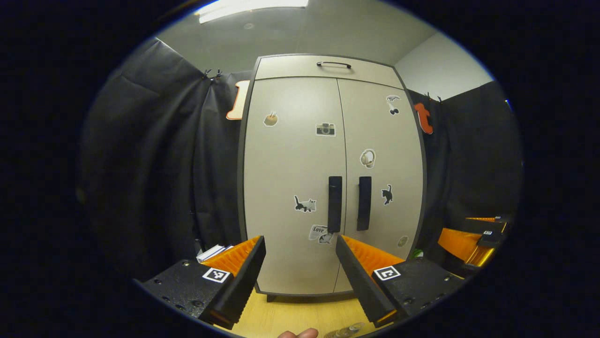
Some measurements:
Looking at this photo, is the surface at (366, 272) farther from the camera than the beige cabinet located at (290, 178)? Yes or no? No
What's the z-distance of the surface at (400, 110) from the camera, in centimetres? 35.6 centimetres
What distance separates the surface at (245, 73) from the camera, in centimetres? 73.2 centimetres
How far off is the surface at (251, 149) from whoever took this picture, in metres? 0.356 metres
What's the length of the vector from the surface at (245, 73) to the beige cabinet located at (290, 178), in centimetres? 89.1 centimetres
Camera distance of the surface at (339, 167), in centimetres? 35.1 centimetres
